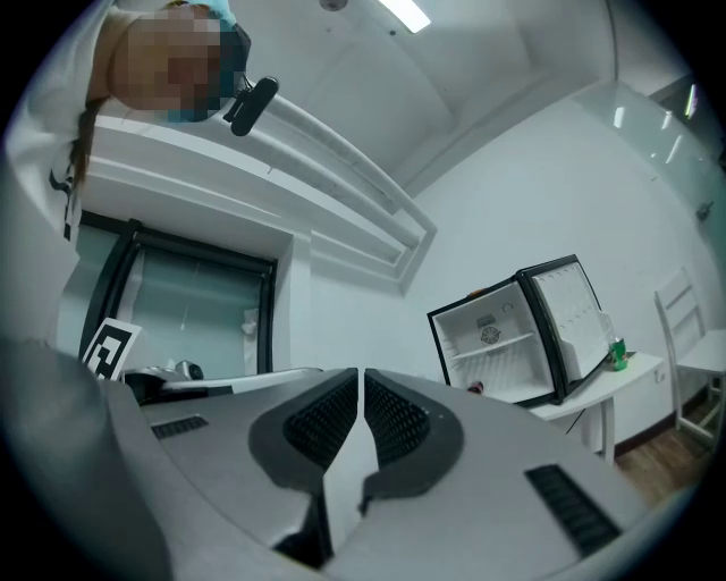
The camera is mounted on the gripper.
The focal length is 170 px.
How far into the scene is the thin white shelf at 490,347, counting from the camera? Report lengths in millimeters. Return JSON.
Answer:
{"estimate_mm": 556}
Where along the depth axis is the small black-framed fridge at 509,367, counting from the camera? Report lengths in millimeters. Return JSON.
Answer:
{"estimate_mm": 584}
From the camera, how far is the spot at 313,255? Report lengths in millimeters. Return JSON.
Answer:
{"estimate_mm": 1042}
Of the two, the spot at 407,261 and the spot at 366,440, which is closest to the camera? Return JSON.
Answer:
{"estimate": "spot at 366,440"}
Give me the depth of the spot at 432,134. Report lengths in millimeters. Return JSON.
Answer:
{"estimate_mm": 1456}
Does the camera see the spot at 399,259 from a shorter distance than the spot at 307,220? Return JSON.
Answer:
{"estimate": false}
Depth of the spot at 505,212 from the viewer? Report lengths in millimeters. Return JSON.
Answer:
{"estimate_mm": 948}
